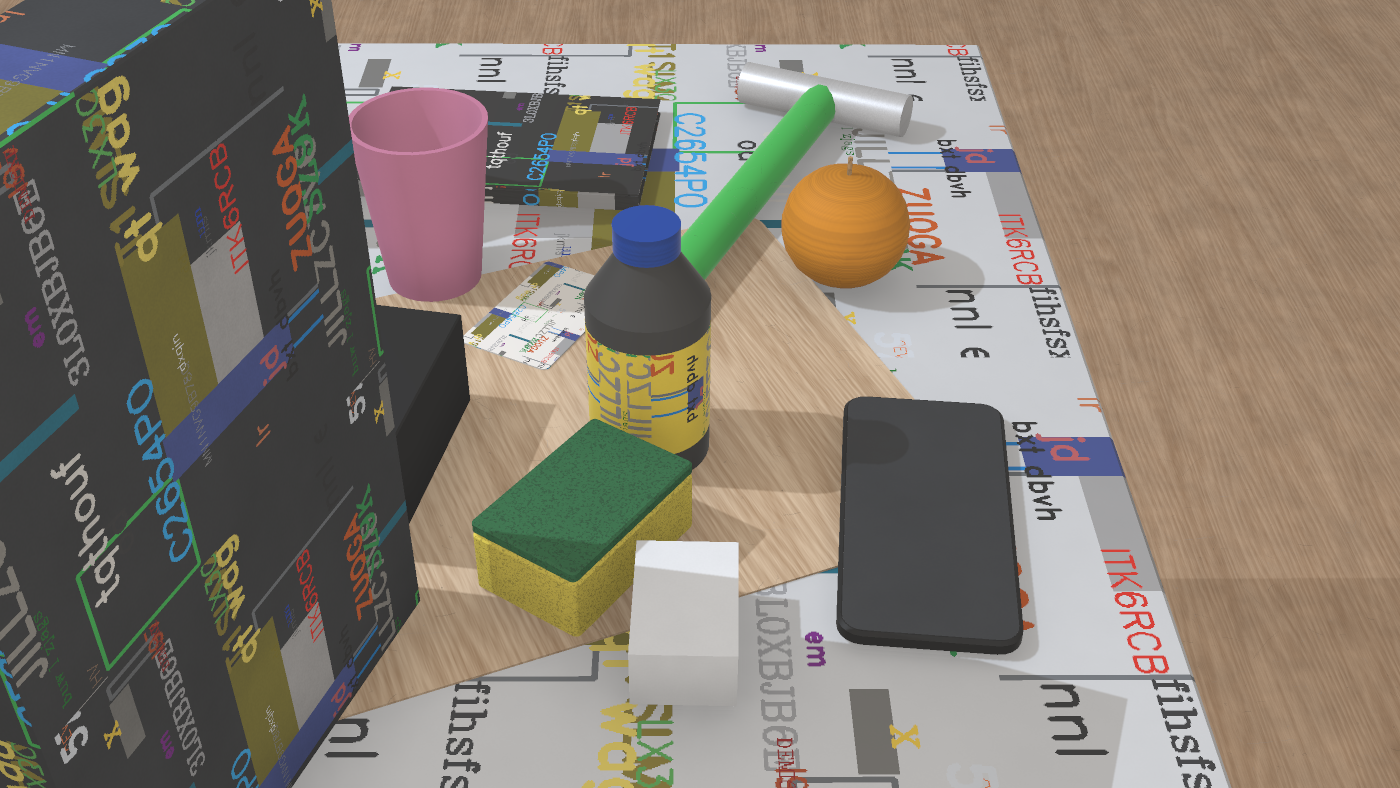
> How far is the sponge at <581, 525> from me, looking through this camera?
It's about 644 mm away.
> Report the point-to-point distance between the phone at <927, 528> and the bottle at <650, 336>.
I'd say 150 mm.
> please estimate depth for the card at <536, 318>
The card at <536, 318> sits about 825 mm away.
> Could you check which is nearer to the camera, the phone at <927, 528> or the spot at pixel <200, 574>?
The spot at pixel <200, 574> is nearer.
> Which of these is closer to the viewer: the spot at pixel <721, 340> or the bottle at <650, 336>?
the bottle at <650, 336>
